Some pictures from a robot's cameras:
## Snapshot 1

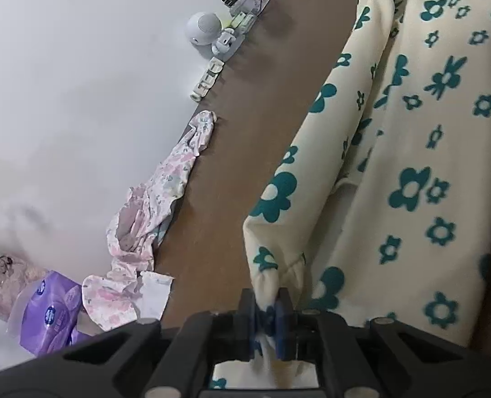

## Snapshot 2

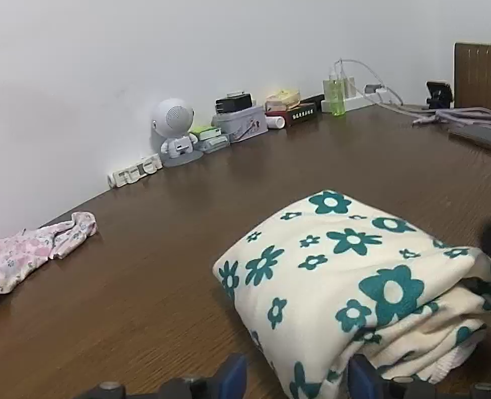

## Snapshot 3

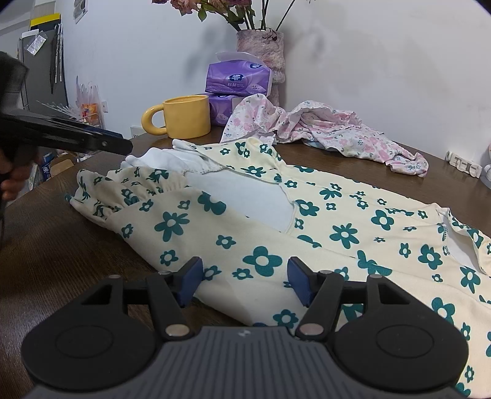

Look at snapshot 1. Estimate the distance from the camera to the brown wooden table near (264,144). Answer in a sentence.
Seen from the camera, the brown wooden table near (264,144) lies at a depth of 350 millimeters.

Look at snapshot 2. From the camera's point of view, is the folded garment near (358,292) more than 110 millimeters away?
yes

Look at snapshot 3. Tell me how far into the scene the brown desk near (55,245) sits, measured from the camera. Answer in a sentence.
The camera sees the brown desk near (55,245) at a depth of 185 millimeters.

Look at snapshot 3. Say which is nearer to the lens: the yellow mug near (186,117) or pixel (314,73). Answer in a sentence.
Comparing how far the yellow mug near (186,117) and pixel (314,73) are from the camera, the nearer is the yellow mug near (186,117).

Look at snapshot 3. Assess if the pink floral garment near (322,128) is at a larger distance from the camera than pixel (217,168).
yes

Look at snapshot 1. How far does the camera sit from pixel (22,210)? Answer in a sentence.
The z-distance from the camera to pixel (22,210) is 592 millimeters.

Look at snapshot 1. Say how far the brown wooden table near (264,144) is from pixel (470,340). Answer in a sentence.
The brown wooden table near (264,144) and pixel (470,340) sit about 280 millimeters from each other.

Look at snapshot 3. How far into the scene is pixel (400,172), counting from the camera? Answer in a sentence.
The distance between the lens and pixel (400,172) is 320 millimeters.

